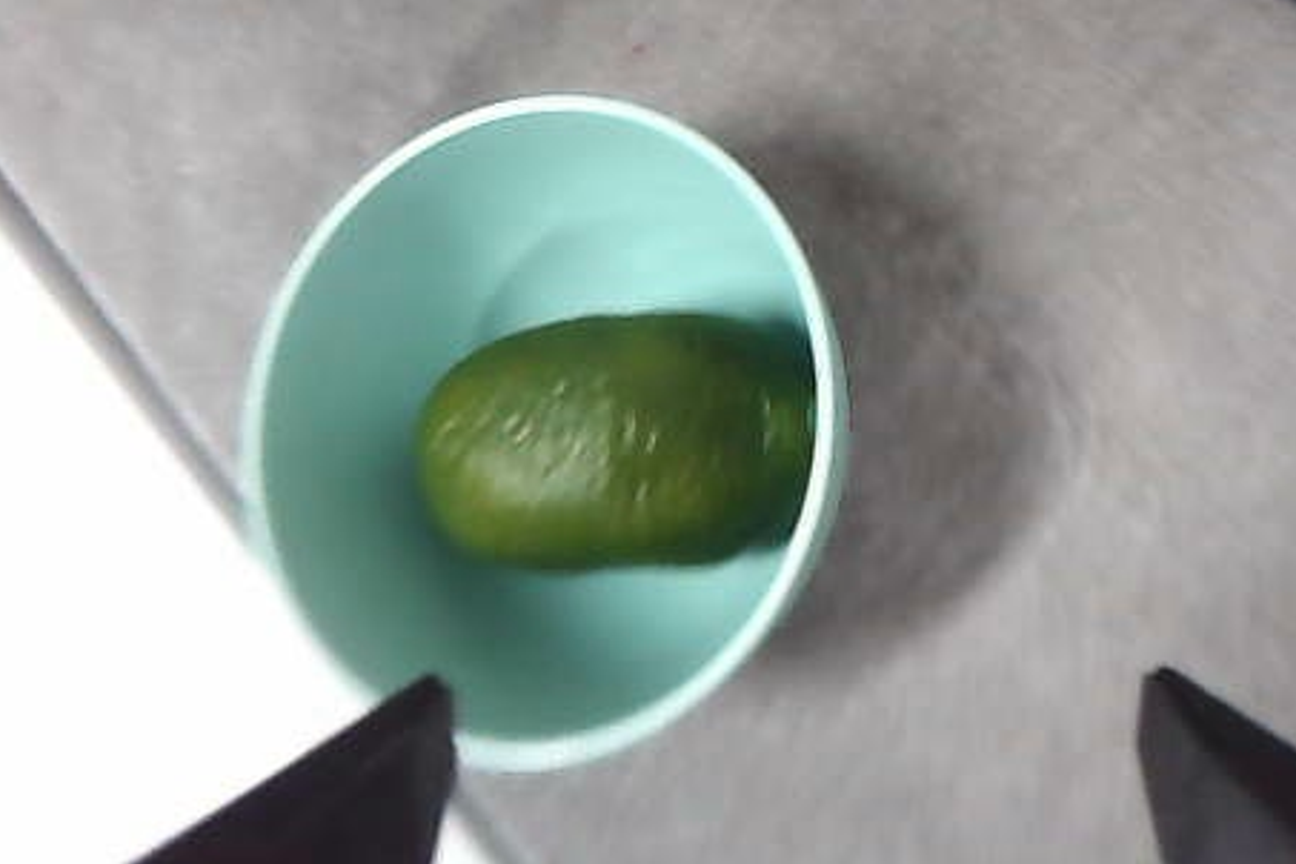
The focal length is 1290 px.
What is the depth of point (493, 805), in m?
0.29
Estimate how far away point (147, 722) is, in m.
0.32
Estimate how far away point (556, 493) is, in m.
0.23
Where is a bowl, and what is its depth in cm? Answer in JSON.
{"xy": [562, 207], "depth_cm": 26.8}
